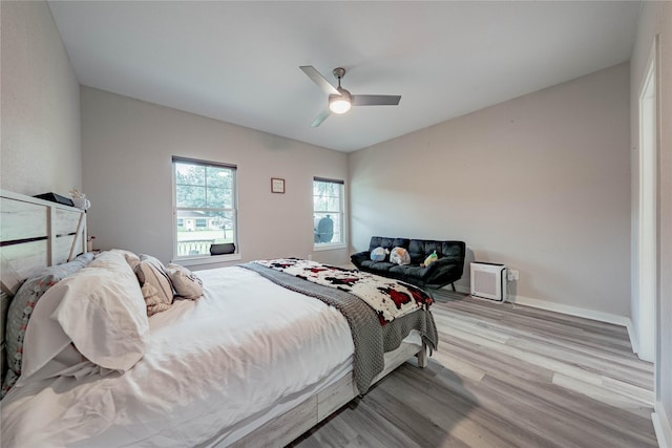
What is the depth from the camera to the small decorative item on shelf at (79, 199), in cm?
204.5
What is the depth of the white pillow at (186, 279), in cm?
175.3
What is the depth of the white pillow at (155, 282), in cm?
158.0
